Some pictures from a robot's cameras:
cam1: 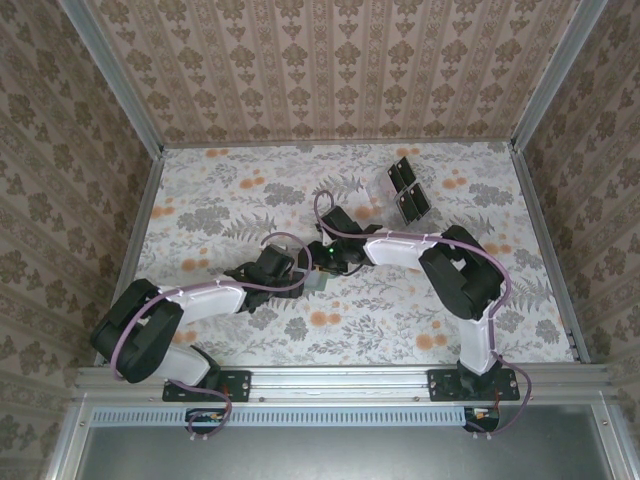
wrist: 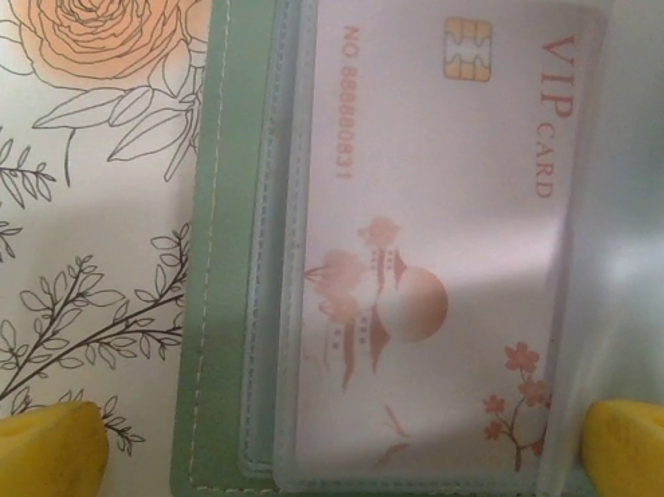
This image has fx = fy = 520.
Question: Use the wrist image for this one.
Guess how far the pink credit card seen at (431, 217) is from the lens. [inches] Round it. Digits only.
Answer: 4

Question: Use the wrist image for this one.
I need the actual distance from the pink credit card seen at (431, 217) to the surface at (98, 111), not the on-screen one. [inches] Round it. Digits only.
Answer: 3

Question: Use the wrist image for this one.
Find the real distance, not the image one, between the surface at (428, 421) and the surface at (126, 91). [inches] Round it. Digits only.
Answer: 3

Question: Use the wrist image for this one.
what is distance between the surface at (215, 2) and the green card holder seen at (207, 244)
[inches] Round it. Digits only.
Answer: 2

